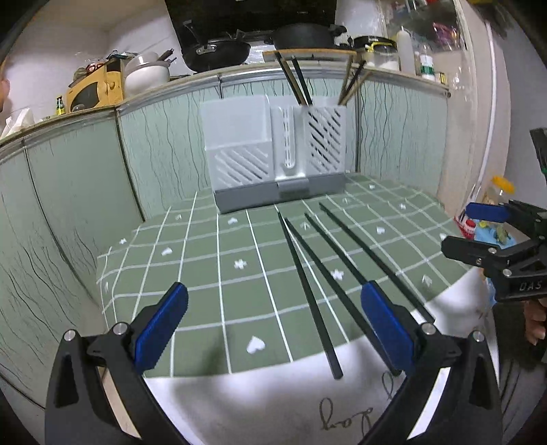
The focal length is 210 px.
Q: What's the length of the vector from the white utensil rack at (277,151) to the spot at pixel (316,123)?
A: About 3.1 in apart.
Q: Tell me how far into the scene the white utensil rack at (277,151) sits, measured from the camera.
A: Somewhere near 12.6 in.
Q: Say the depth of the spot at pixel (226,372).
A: It's roughly 5.1 in from the lens.
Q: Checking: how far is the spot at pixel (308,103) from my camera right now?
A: About 11.3 in.
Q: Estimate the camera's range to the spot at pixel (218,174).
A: Approximately 12.2 in.
